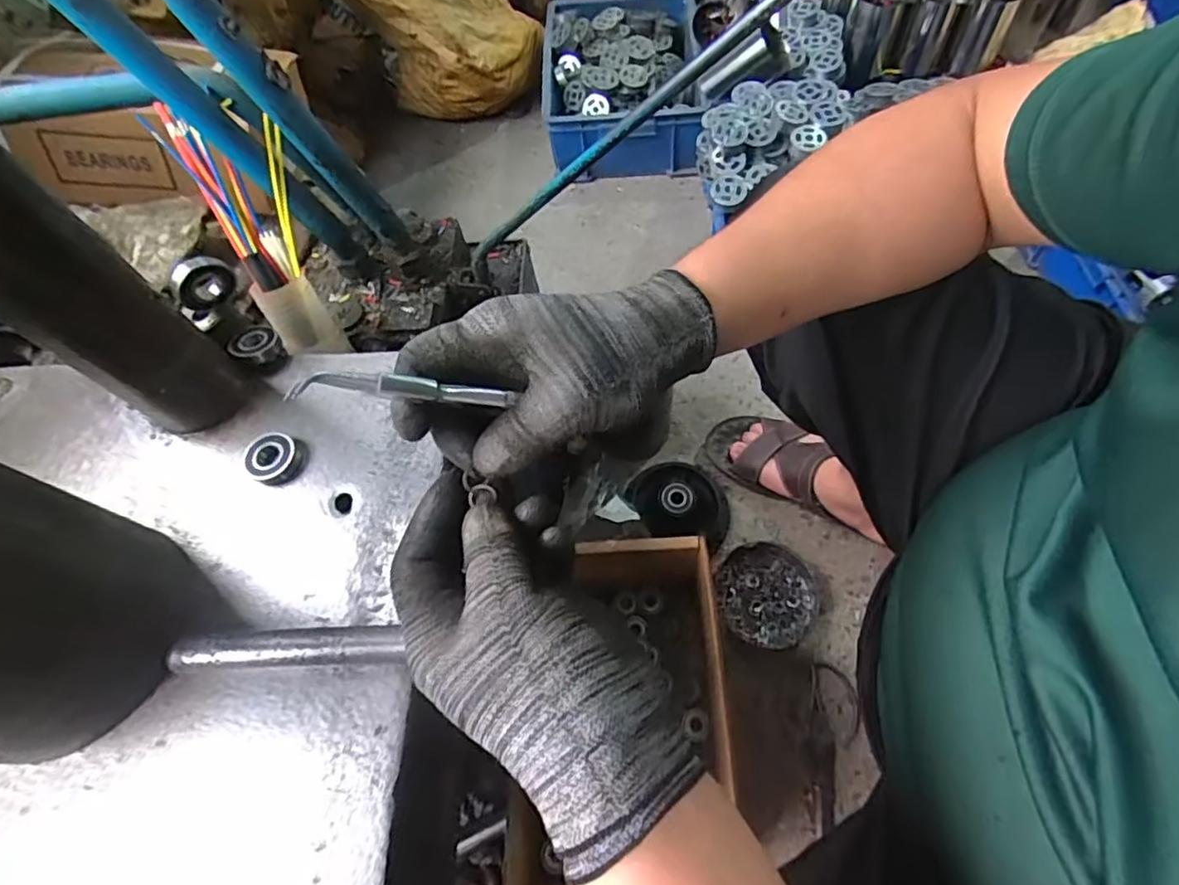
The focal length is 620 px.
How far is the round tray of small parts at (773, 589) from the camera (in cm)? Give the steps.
Edges: (767, 541), (767, 650)
Real size ≈ 13.7 cm
Apparent size = 650 - 541 = 109 px
Distance = focal length * real size / apparent size = 620 * 13.7 / 109 = 77.9 cm
